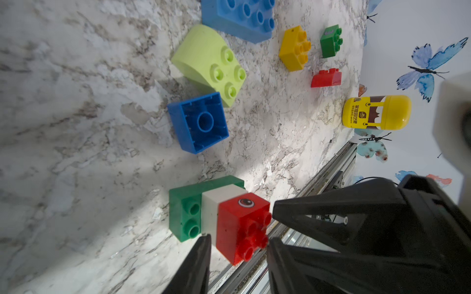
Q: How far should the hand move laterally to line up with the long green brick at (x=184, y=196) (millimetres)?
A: left: 38
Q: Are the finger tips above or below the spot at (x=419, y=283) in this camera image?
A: above
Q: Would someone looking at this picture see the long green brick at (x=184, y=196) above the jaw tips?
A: yes
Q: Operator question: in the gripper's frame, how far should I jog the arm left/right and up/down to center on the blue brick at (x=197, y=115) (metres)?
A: left: 0.027 and up: 0.058
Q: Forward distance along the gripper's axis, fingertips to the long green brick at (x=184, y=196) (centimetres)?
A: 2.8
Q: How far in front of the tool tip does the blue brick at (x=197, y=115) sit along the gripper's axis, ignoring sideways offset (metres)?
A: 0.044
